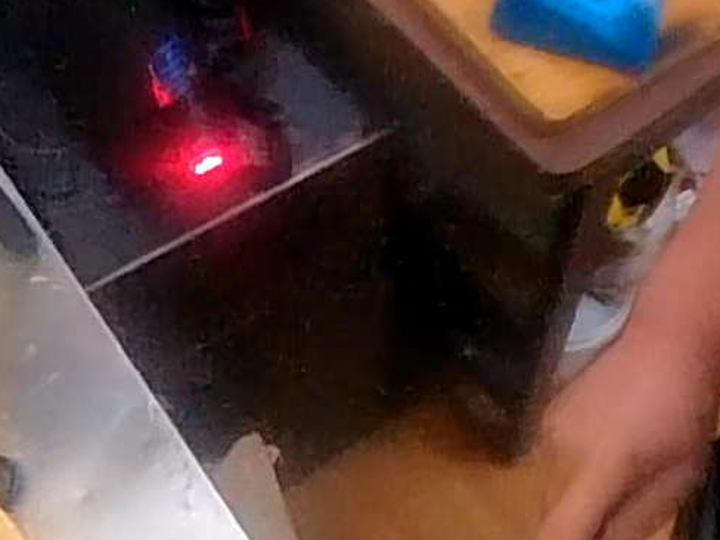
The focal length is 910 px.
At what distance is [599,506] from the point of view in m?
0.39

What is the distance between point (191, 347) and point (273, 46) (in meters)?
0.45

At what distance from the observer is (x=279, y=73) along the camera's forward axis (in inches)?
28.84

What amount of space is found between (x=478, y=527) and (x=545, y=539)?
0.94 meters

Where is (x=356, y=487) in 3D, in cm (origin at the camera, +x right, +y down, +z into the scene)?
(-0.2, 29.4, 126.5)

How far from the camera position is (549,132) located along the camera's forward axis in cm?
60.3

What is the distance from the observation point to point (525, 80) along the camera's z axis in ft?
2.00

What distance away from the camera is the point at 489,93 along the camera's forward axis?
602 mm

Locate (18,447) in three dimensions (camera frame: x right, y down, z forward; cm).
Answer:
(-18.5, 9.7, 53.7)

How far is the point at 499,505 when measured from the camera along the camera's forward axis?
4.231 feet

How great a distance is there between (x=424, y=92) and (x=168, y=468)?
39.6cm

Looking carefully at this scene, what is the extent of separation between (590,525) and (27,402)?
328 millimetres

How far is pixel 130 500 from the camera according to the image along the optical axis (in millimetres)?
517

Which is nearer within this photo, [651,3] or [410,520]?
[651,3]

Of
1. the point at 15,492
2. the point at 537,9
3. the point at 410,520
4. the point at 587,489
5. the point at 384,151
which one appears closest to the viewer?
the point at 587,489

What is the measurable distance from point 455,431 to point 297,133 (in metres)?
0.59

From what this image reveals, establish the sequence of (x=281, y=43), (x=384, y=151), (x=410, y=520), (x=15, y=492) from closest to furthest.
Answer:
(x=15, y=492)
(x=281, y=43)
(x=384, y=151)
(x=410, y=520)

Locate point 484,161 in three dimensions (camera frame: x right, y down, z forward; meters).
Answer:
(0.121, -0.105, 0.871)

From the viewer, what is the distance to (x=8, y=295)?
22.49 inches

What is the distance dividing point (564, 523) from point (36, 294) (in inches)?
13.51

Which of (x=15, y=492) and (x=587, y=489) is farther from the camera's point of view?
(x=15, y=492)

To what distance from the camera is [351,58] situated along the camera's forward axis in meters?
0.73

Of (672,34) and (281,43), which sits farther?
(281,43)
